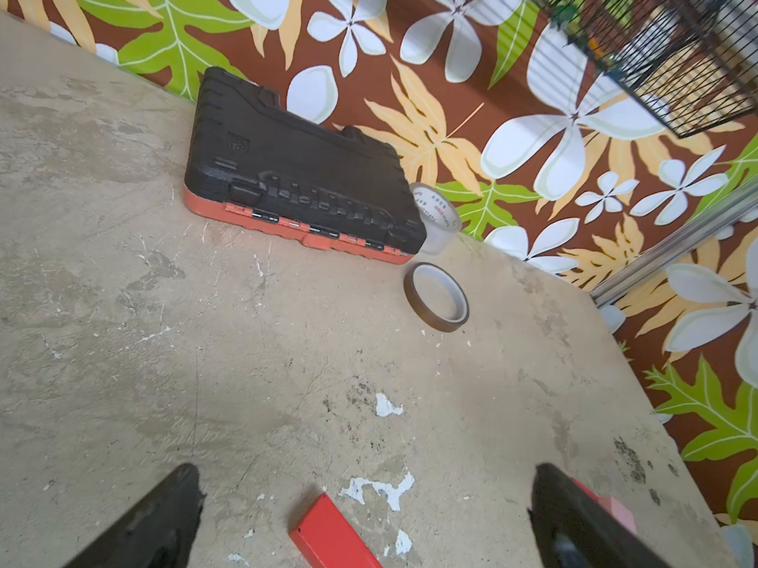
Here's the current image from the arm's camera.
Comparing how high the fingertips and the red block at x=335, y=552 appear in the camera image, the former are higher.
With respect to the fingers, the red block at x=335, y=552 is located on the left.
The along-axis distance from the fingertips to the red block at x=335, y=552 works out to 7 cm.
